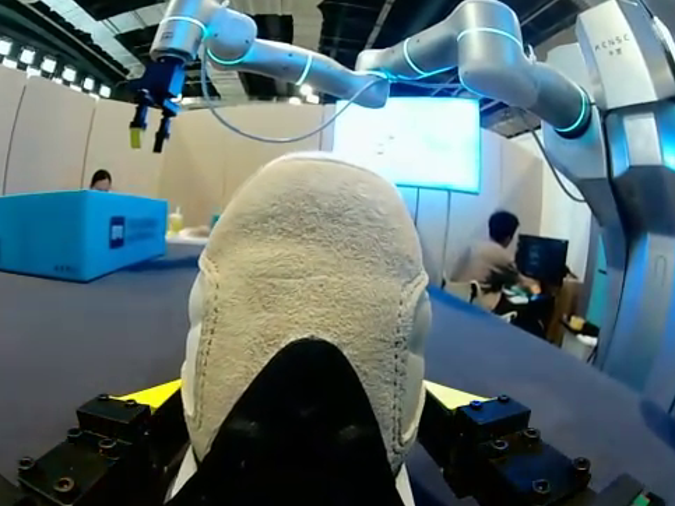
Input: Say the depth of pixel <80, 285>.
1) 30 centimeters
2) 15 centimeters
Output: 1) 30 centimeters
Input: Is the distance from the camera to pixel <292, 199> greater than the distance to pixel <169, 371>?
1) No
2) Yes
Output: 1) No
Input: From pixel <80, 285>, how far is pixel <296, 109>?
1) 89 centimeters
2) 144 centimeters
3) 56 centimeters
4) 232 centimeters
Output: 4) 232 centimeters
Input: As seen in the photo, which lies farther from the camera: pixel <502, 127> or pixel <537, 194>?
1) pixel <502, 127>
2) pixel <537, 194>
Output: 1) pixel <502, 127>
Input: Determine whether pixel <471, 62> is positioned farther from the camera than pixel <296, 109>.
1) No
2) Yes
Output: 1) No
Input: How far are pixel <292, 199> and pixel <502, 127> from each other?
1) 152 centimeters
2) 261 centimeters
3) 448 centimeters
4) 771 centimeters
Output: 3) 448 centimeters
